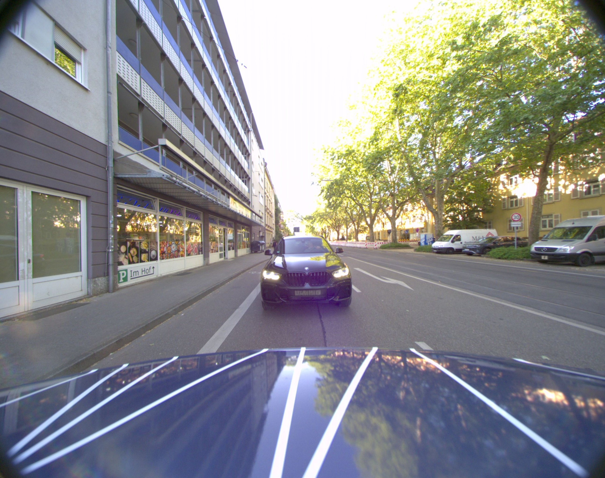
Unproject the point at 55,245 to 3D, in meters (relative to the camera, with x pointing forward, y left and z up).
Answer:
(4.58, 5.35, -0.08)

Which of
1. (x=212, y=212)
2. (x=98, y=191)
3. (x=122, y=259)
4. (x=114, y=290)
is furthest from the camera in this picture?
(x=212, y=212)

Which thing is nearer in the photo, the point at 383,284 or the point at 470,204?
the point at 383,284

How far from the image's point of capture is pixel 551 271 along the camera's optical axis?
9.90 meters

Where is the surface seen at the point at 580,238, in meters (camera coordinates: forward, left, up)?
(11.00, -14.31, 0.16)

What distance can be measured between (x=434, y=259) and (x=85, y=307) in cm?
1805

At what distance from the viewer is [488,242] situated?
18597 mm

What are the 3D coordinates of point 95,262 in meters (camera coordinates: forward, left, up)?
(5.32, 5.22, -0.52)

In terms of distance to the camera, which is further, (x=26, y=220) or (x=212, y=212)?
(x=212, y=212)

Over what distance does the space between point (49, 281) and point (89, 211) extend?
68.1 inches

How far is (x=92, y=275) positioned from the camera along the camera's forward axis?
5235 mm

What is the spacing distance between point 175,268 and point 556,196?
35.6 m

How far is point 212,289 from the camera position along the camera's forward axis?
704cm

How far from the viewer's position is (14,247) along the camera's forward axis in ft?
12.7

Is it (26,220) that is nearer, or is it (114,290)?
(26,220)

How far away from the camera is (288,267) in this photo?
4.61m

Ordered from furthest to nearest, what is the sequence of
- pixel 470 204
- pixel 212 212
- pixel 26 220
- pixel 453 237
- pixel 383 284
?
pixel 470 204
pixel 453 237
pixel 212 212
pixel 383 284
pixel 26 220

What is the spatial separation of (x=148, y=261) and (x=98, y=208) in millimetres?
2551

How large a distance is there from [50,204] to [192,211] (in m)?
6.10

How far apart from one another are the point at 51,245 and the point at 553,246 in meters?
20.0

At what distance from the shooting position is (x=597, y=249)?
10.7 meters

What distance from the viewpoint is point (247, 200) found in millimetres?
24595

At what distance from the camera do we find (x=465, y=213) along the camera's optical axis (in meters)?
29.8
